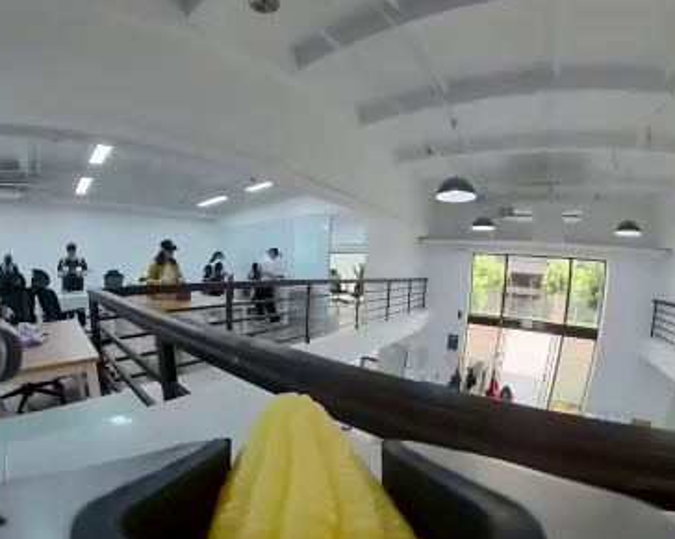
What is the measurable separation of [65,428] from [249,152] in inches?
109.77

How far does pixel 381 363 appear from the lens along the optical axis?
8128 mm

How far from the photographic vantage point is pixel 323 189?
375.1 cm

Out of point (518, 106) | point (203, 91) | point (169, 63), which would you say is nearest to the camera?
point (169, 63)

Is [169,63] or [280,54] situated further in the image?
[280,54]

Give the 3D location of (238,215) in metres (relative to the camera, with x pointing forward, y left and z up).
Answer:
(6.067, 2.215, 1.246)

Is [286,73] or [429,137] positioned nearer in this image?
[286,73]

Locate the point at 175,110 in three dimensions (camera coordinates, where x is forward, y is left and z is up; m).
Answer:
(2.051, 1.356, 1.419)

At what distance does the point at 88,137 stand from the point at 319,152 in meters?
2.682

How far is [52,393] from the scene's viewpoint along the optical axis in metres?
1.563

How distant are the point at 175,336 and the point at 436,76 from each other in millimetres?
4200

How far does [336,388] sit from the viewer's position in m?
0.376

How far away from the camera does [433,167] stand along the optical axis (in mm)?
5760

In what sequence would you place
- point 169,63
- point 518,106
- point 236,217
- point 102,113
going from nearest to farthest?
point 102,113 < point 169,63 < point 518,106 < point 236,217

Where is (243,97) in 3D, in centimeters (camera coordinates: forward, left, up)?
(264.0, 93.6, 183.3)

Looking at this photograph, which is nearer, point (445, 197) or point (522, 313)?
point (445, 197)

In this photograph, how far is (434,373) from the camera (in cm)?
772.8

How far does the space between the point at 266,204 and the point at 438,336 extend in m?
5.753

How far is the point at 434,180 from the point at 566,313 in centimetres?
448.7

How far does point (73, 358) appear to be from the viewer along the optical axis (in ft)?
2.996

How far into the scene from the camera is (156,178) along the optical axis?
17.671ft

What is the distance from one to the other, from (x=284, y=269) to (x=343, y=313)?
155.8 centimetres

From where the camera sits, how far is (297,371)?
426mm
